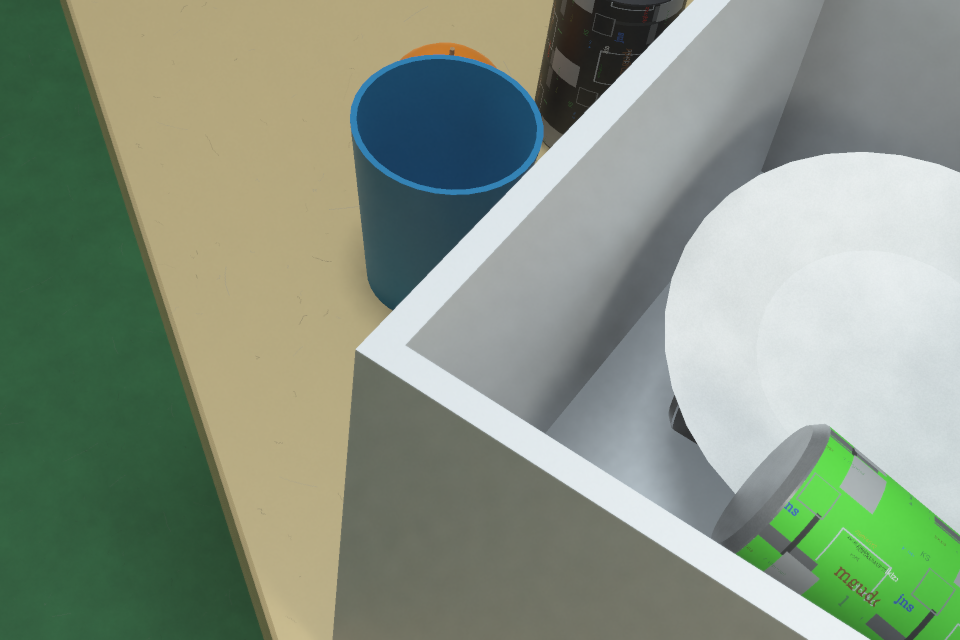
How far is it from the spot at pixel (872, 211) over to the cup at (434, 147)?
[A] 33.0 cm
[B] 13.7 cm
[C] 21.3 cm
[D] 8.8 cm
-> C
How far is it from the spot at pixel (54, 191) over to the spot at pixel (436, 543)?
[A] 96.2 cm
[B] 264.5 cm
[C] 159.5 cm
-> C
How far is it from the spot at pixel (41, 370) over to the spot at pixel (479, 196)?
[A] 128.2 cm
[B] 689.7 cm
[C] 393.6 cm
[D] 224.6 cm
-> A
How far is it from the spot at pixel (93, 114) over to the spot at pixel (381, 538)?
[A] 166.3 cm
[B] 262.7 cm
[C] 414.9 cm
[D] 655.4 cm
-> A
When you look at this picture and think about how far things are from the camera, which would you say is nearer, the cup at (434, 147) or the spot at pixel (93, 114)?
[A] the cup at (434, 147)
[B] the spot at pixel (93, 114)
-> A
From this vantage point, how far off is the spot at pixel (436, 543)?
[A] 30.0 cm
[B] 95.0 cm
[C] 53.4 cm
-> C
